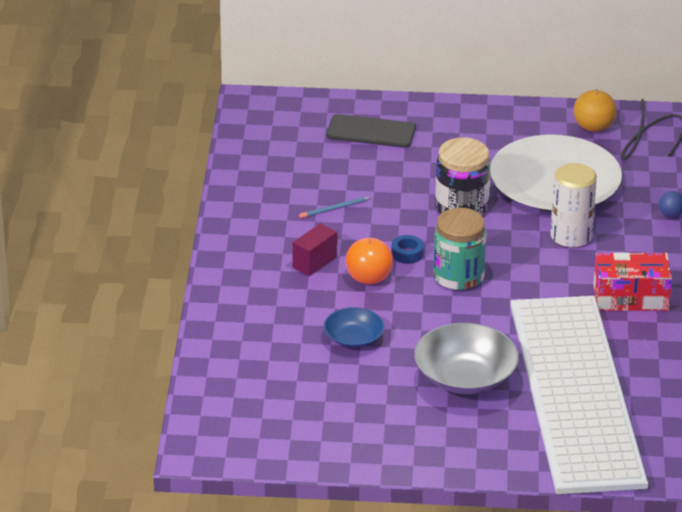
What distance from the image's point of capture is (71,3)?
6766 mm

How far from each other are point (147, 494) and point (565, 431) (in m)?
1.511

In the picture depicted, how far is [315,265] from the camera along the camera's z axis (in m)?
4.328

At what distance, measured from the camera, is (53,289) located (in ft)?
19.195

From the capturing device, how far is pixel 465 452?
399.5 cm

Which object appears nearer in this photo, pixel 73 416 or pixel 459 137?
pixel 459 137

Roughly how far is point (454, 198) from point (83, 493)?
126.4 centimetres

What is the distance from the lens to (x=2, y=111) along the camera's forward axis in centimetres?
638.8

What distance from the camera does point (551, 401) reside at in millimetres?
4062

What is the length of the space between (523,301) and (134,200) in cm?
200.7

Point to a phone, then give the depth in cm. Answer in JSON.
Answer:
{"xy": [371, 130], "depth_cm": 463.7}

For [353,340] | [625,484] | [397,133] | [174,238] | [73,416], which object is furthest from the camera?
[174,238]

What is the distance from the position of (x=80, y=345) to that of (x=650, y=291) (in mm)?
1775

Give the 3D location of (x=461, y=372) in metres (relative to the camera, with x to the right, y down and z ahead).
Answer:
(0.179, 0.172, 4.135)

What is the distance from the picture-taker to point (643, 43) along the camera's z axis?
480.1 centimetres

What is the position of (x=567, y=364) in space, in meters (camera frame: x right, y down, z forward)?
(0.335, 0.161, 4.131)

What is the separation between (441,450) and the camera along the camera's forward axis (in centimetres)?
399.9

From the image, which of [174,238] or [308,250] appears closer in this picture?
[308,250]

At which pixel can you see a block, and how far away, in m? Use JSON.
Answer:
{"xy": [314, 249], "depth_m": 4.307}
